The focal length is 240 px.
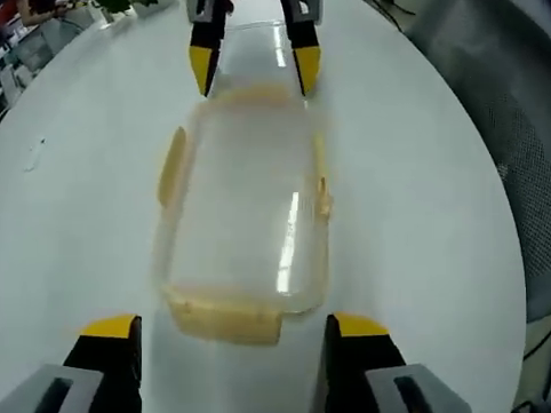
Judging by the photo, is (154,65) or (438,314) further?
(154,65)

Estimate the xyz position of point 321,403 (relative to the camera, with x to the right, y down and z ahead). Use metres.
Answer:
(0.031, 0.112, 0.104)

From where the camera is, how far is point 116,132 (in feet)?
0.729

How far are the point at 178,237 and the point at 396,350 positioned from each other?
146mm

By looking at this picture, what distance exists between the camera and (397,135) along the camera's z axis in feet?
0.605

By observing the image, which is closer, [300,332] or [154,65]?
[300,332]

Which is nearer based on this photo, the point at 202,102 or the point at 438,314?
the point at 438,314

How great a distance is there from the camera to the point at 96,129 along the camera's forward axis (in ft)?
0.763

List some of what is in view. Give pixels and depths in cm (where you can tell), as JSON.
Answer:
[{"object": "white round table", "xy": [434, 224], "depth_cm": 14.7}, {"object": "clear plastic food container", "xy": [242, 219]}]

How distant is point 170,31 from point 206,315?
0.512 meters

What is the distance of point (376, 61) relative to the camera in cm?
24.2

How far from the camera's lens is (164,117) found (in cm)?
22.1

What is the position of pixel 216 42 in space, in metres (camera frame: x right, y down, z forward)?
(-0.045, -0.137, 0.165)

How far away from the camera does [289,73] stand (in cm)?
23.4

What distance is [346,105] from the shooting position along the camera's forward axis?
204 mm

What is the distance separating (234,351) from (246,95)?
0.711ft

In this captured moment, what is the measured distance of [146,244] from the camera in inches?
6.16

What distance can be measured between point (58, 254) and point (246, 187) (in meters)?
0.192
